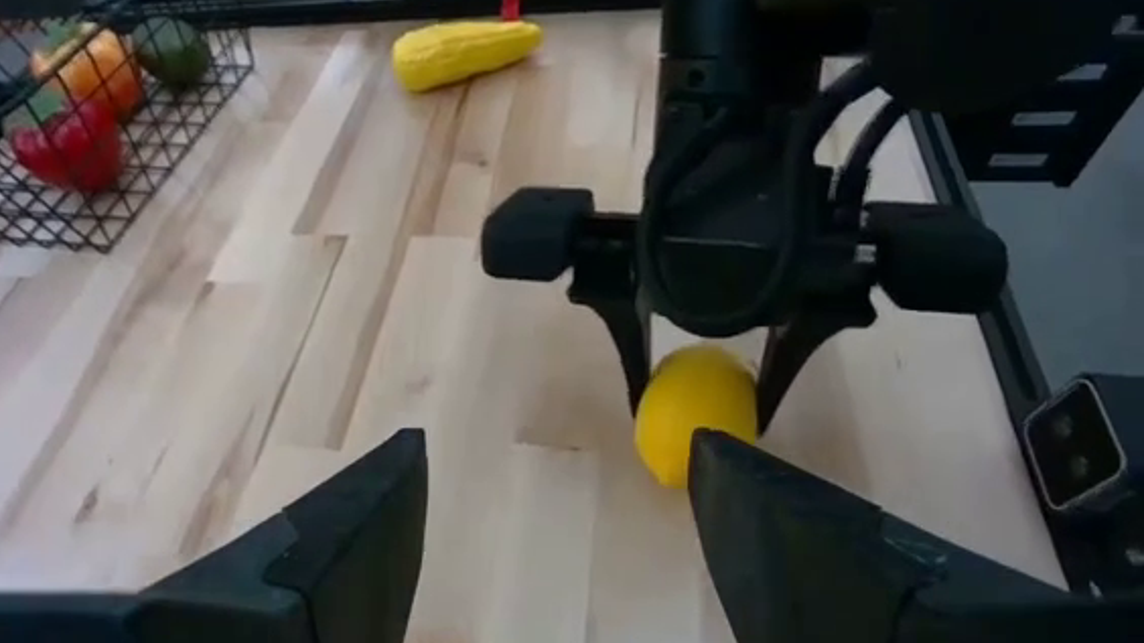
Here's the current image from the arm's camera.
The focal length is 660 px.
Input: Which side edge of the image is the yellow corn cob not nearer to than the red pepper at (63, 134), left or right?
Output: Left
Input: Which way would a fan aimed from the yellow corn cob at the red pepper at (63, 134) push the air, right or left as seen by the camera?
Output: Left
